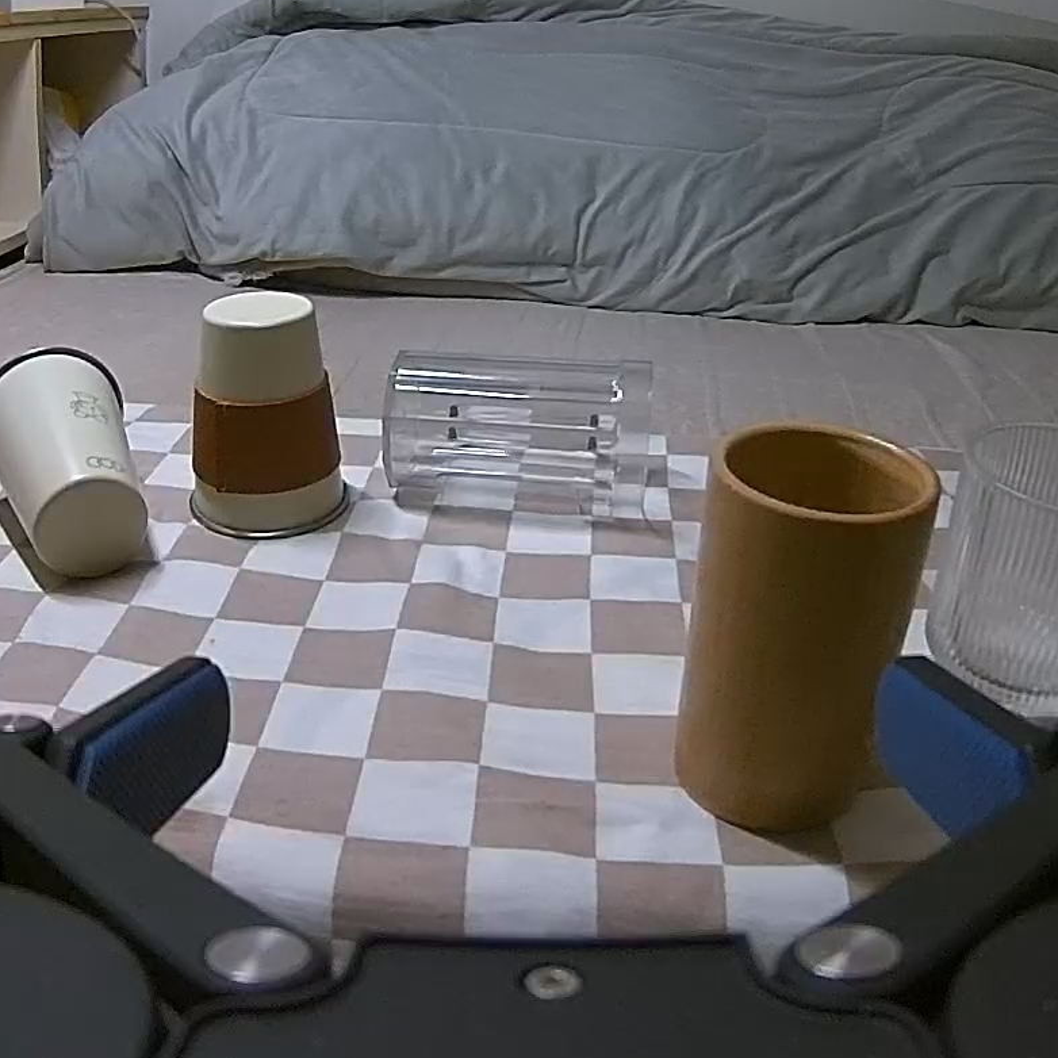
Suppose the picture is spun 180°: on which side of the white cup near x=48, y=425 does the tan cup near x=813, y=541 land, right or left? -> left
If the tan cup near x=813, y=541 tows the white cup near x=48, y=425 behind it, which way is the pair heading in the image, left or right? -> right
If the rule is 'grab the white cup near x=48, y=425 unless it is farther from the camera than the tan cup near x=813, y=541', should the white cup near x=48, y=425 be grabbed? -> no
